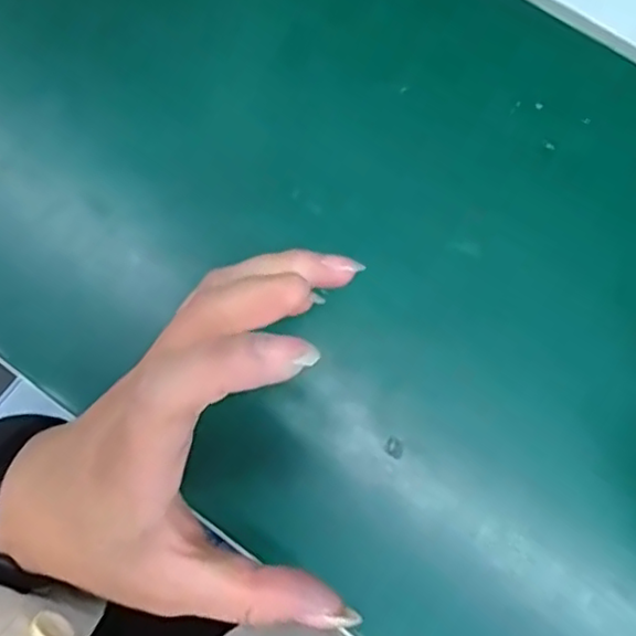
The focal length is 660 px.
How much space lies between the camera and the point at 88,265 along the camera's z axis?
0.959 ft

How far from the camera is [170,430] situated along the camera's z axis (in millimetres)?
189

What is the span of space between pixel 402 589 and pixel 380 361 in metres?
0.089

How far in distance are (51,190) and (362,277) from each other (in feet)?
0.495

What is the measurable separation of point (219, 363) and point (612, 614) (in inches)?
8.28

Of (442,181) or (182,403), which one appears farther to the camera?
(442,181)

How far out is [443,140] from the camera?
315mm

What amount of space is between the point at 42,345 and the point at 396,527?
0.555ft

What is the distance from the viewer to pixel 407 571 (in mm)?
288

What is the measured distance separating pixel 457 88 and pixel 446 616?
0.762 ft

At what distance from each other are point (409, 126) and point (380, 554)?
191mm

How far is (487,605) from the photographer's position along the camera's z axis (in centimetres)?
28.8

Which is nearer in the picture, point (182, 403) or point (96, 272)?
point (182, 403)

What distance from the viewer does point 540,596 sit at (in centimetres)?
28.9

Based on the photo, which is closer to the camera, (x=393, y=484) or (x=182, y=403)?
(x=182, y=403)

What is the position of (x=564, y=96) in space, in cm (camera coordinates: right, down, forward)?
(12.2, -11.1, 31.9)

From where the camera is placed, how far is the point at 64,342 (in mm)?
289

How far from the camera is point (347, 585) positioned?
28.6 cm

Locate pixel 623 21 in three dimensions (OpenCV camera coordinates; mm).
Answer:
(158, -154, 328)

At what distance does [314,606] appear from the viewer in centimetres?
22.4

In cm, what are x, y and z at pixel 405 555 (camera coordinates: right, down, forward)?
(3.4, 9.3, 28.8)
